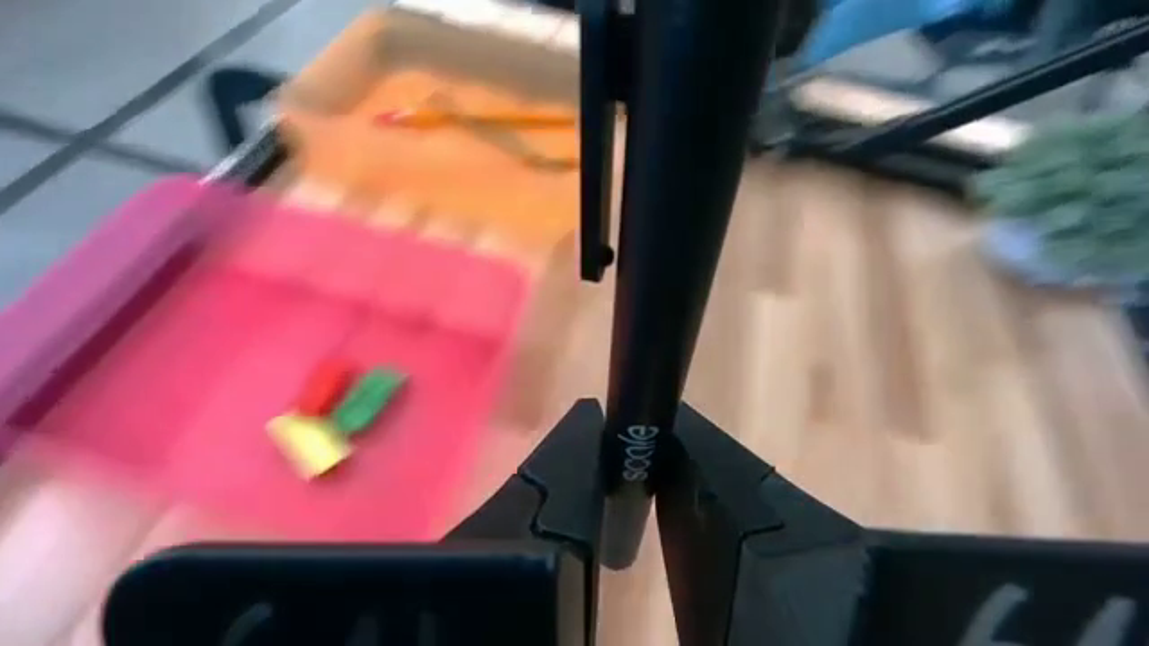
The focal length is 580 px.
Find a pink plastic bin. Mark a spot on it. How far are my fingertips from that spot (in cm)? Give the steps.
Where the fingertips would meet: pixel (632, 430), depth ~ 11.0 cm
Pink plastic bin: pixel (169, 332), depth ~ 37.5 cm
Ahead = object depth - fingertip depth = 37.5 - 11.0 = 26.5 cm
Right of the fingertips ~ -27.6 cm
Down from the fingertips ~ -1.6 cm
Total distance = sqrt(ahead**2 + right**2 + down**2) = sqrt(26.5**2 + (-27.6)**2 + (-1.6)**2) = 38.3 cm
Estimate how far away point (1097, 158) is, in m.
0.426
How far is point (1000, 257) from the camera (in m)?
0.517
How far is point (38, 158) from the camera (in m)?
1.721
